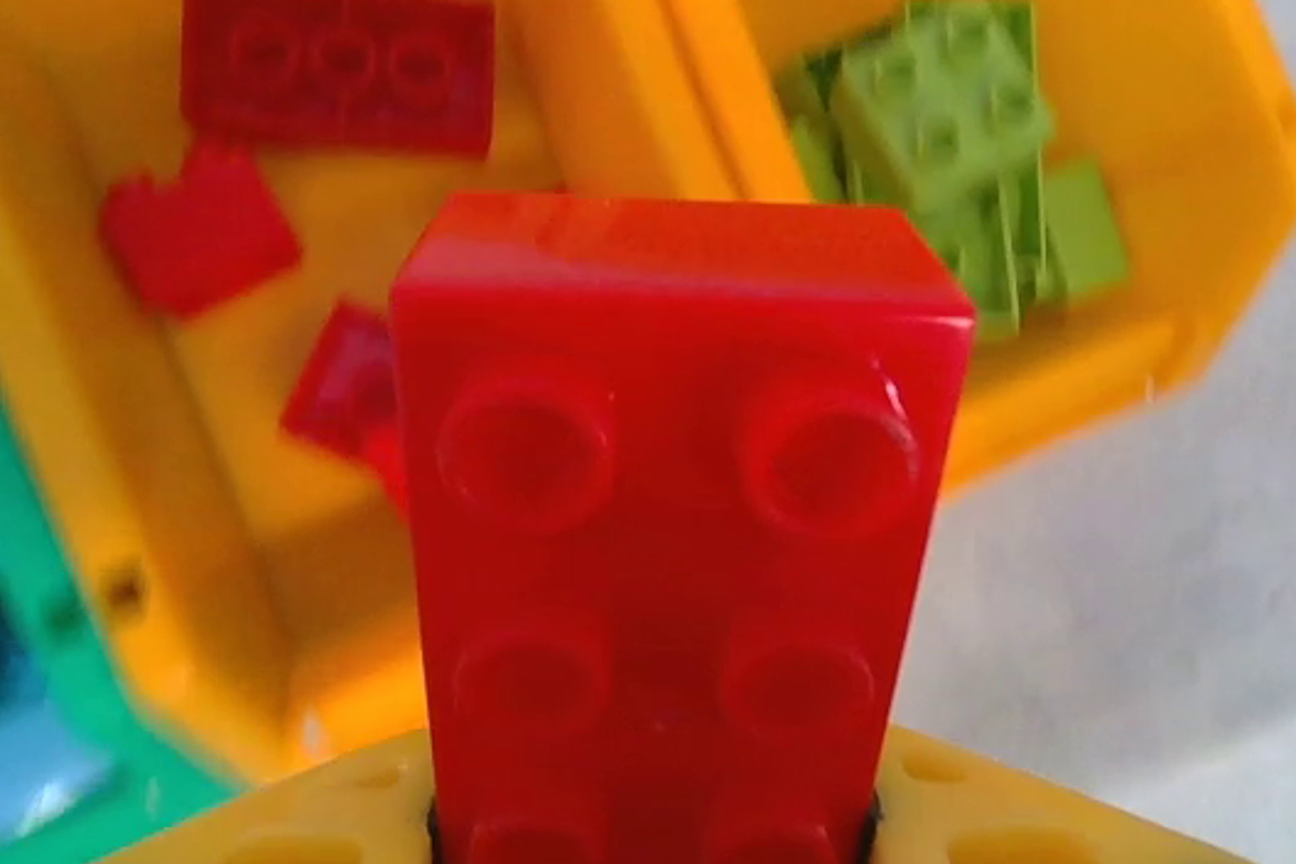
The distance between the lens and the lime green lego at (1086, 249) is 23.4 centimetres.
